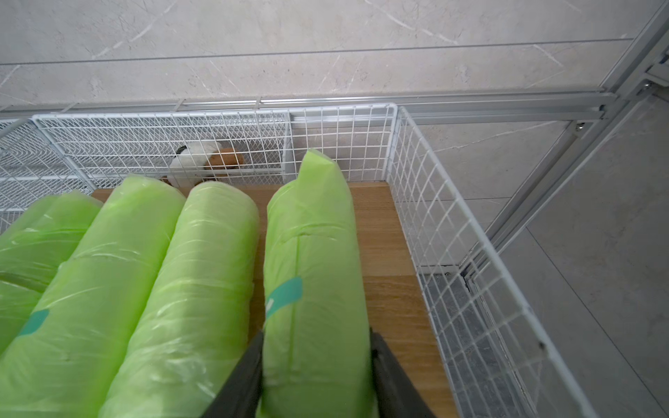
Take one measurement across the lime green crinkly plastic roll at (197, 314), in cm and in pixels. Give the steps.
Actual size ≈ 5.0 cm
Edge pixels: (150, 295), (247, 335)
Apparent size = sqrt((247 - 150)^2 + (335 - 295)^2) = 105 px
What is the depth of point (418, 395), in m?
0.062
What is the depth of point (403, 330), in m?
0.143
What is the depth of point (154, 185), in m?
0.161
